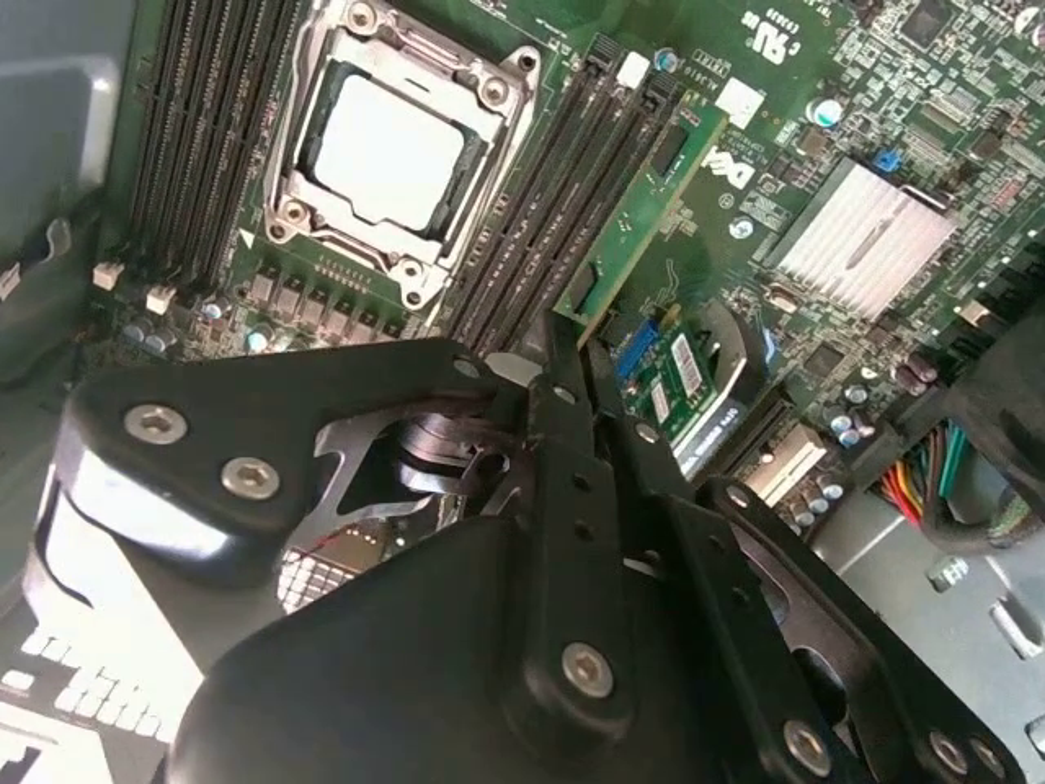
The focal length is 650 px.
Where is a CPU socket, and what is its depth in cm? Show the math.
Position in the image: (404, 129)
Edges: (281, 122), (499, 186)
Span in pixels = √((499 - 281)² + (186 - 122)²) = 227 px
Real span ≈ 7.6 cm
Distance from the camera = focal length · real span / span in pixels = 650 · 7.6 / 227 = 21.8 cm
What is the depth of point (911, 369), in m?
0.25
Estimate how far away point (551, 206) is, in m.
0.23
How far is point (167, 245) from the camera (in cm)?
24.5
